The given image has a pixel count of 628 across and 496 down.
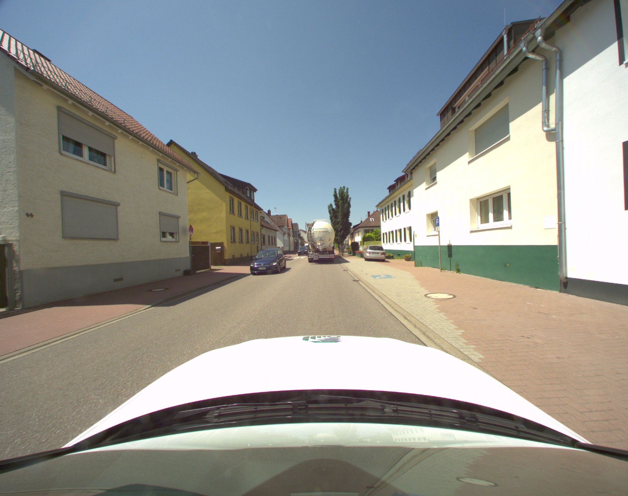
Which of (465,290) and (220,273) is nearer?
(465,290)

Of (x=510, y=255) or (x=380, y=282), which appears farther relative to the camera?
(x=380, y=282)

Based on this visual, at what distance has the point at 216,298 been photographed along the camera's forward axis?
7759 millimetres

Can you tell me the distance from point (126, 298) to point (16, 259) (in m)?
2.79

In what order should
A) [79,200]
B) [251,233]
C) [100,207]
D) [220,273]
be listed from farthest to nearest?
1. [251,233]
2. [220,273]
3. [100,207]
4. [79,200]

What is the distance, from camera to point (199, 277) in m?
13.1

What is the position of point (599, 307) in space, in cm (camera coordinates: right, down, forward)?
(546, 116, 457)

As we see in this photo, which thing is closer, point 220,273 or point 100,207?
point 100,207

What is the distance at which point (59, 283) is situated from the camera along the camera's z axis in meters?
7.45

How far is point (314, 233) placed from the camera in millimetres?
20136

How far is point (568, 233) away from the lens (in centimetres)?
561

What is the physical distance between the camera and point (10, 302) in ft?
21.1

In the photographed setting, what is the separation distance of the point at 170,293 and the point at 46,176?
5.03 meters

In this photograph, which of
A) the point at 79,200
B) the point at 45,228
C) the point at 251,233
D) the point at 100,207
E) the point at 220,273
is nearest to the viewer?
the point at 45,228

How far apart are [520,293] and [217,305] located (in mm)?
7981

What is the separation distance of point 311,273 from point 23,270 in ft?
34.9

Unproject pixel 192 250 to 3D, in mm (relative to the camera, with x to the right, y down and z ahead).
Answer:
(-8193, 265, 15343)

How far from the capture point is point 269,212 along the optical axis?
56735mm

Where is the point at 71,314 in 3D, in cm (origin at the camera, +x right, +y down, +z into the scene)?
(-633, 172, 603)

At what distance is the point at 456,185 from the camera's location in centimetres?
1052

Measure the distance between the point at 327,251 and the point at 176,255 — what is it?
1153 cm

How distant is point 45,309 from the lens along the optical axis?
6437mm

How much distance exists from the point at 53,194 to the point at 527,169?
14360mm
